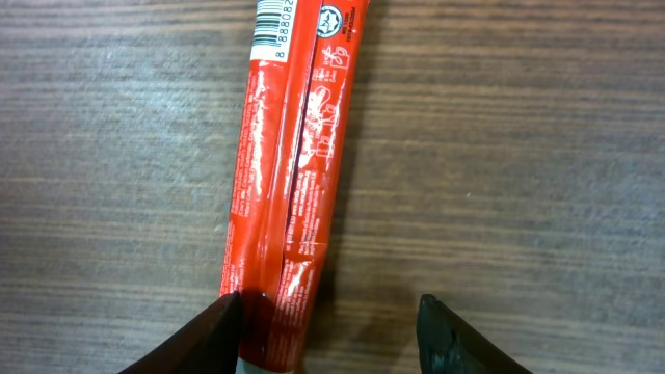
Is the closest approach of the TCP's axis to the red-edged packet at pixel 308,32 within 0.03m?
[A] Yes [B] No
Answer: [B] No
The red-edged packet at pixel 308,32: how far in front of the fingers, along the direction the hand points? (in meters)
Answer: 0.022m
